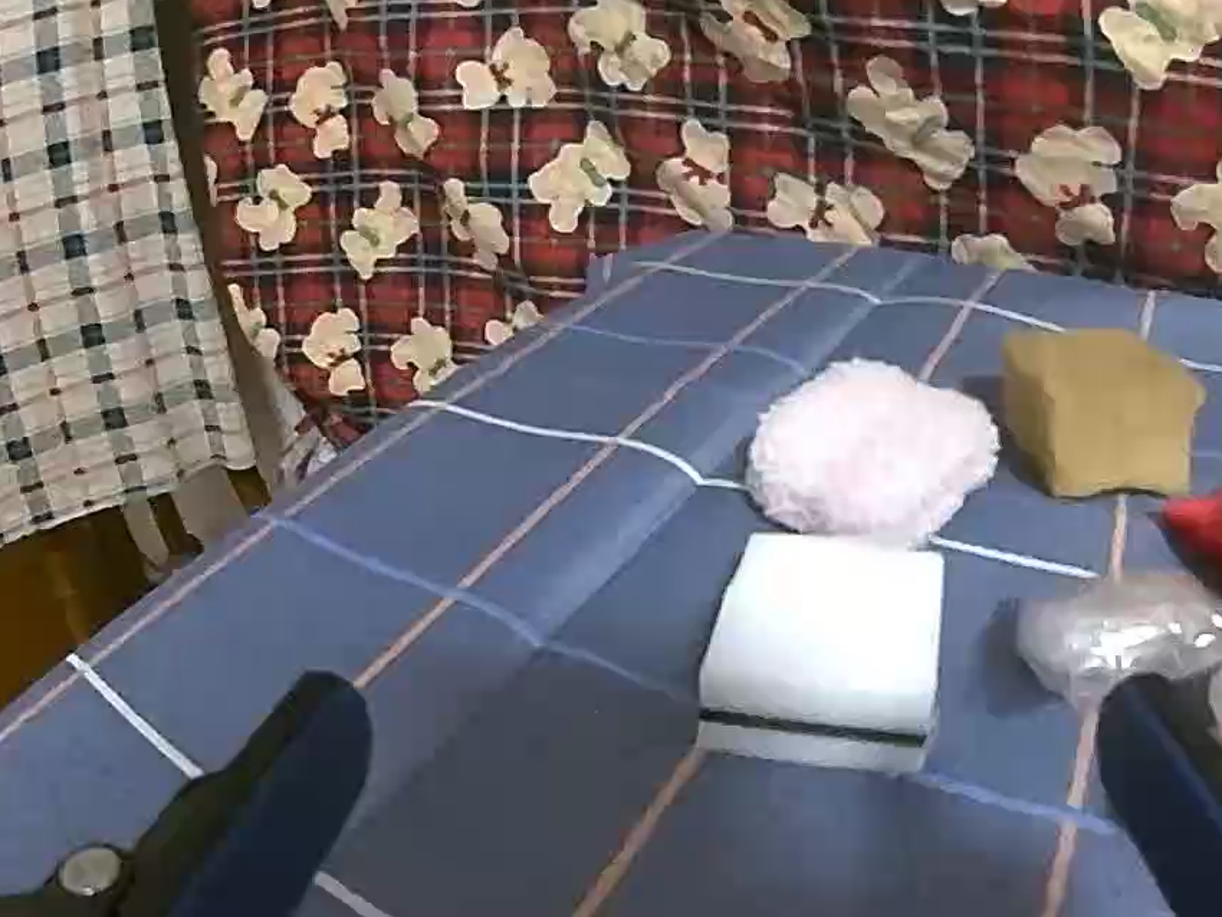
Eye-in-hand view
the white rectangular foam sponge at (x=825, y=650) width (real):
5 cm.
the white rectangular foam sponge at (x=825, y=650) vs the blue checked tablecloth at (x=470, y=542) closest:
The white rectangular foam sponge.
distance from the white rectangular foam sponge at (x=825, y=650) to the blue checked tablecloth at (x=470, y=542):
13 cm.
